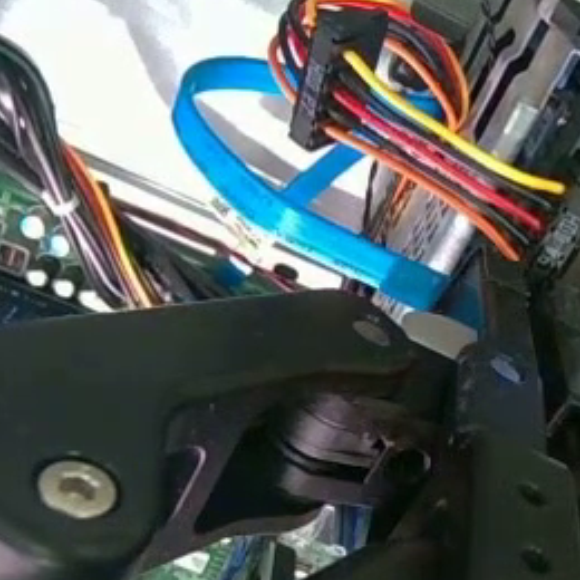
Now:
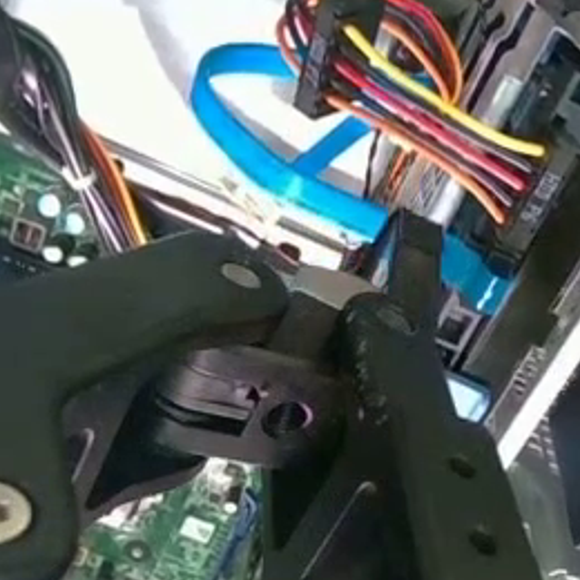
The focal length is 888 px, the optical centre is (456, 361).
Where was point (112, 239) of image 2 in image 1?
[96, 265]
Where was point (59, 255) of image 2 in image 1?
[43, 278]
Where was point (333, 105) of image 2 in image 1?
[330, 136]
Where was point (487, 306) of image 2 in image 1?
hidden
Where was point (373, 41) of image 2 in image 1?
[374, 66]
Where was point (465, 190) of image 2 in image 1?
[474, 228]
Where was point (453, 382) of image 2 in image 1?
hidden
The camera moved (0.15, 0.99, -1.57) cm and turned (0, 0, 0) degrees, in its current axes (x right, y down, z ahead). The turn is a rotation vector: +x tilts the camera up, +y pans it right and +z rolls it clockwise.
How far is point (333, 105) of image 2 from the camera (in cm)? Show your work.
In image 1: (330, 136)
Lens distortion: small
With the camera's turn undone = (330, 136) rotated by (0, 0, 0) degrees = (330, 136)
Parallax in y = 136 - 105 = 31 px
Pixels from centre = 136 - 361 = -225 px
Depth = (focal length · move down - pixels from centre · move ahead) / parallax = (888 · 0.99 - (-225) · (-1.57)) / 31 = (879.12 - 353.25) / 31 = 525.87 / 31 = 17.0 cm
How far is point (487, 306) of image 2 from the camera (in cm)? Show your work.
In image 1: hidden, so can't triangulate
Depth ≈ 17.9 cm
